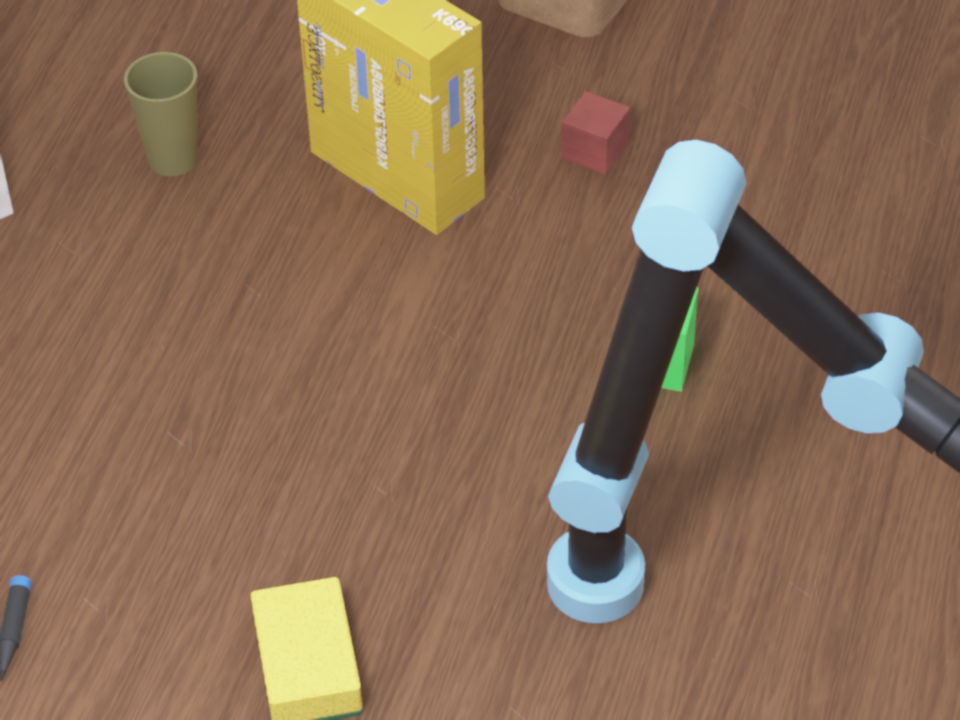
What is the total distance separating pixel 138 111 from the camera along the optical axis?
2329mm

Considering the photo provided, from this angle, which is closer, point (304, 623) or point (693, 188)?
point (693, 188)

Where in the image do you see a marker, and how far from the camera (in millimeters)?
(13, 620), 2035 millimeters

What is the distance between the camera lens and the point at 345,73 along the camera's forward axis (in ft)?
7.488

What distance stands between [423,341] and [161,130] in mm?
327

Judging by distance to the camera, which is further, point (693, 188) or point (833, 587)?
point (833, 587)

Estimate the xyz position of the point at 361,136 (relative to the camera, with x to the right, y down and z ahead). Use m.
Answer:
(-0.110, -0.207, 2.327)

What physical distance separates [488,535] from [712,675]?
228 mm

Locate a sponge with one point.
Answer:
[307, 651]

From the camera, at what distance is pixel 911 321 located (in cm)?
225.6

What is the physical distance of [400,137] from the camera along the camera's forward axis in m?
2.280

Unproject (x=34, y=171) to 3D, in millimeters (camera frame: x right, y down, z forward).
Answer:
(-425, -180, 2400)

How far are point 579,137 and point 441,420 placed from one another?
13.43 inches

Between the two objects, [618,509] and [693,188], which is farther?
[618,509]

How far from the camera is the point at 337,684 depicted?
1.962m

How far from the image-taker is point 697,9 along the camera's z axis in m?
2.538

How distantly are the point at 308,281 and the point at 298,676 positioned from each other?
46.1cm

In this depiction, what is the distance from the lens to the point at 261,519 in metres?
2.120

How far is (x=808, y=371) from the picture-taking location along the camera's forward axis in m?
2.219
